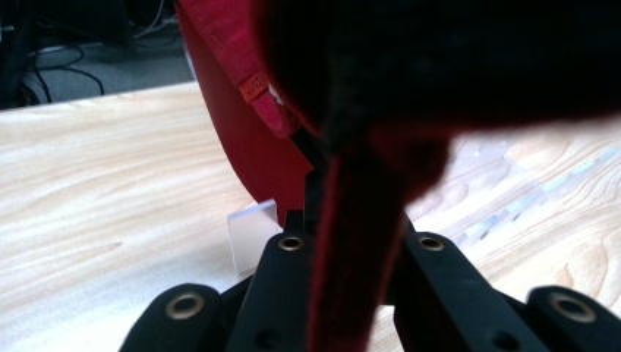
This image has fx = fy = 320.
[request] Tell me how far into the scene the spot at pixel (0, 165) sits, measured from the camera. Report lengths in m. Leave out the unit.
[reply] 0.238
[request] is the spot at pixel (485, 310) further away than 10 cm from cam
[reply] no
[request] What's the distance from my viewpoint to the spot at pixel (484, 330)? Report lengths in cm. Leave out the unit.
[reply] 5.1
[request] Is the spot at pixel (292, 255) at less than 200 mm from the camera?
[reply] yes
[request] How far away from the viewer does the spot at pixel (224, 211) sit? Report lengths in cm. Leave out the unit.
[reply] 33.7
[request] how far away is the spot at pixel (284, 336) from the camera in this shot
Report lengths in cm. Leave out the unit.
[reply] 5.0
